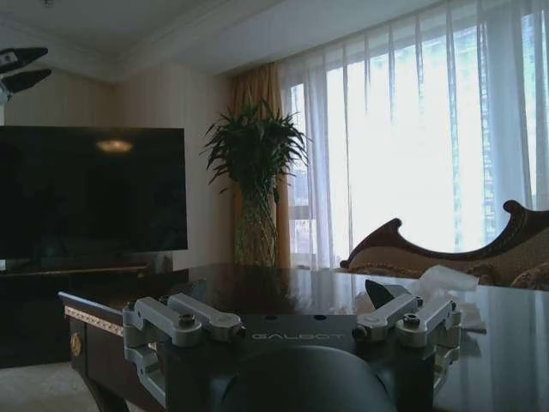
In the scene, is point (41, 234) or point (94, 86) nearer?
point (41, 234)

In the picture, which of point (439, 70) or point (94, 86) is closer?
point (439, 70)

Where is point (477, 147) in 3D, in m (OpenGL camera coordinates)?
(1.326, 0.393, -2.139)

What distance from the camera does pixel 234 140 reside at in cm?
222.7

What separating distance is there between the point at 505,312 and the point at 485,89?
7.073ft

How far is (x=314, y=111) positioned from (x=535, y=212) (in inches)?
71.02

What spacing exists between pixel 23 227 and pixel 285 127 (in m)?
1.881

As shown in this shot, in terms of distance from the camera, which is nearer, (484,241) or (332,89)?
(484,241)

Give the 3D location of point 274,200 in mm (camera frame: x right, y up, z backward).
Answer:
(30, 59, -2485)

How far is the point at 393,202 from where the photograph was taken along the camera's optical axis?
246.0 cm

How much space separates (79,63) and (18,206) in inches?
54.70

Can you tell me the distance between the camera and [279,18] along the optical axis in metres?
2.206

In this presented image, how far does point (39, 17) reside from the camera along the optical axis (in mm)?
2440

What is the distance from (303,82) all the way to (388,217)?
1385 mm

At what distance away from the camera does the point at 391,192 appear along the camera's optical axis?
8.099ft

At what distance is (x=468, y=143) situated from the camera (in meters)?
2.169

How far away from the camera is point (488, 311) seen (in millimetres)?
460

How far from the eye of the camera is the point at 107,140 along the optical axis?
2.408 meters

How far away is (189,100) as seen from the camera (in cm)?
286.3

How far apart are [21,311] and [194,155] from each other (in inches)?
64.98

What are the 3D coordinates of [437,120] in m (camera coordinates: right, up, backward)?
(1.137, 0.601, -2.283)
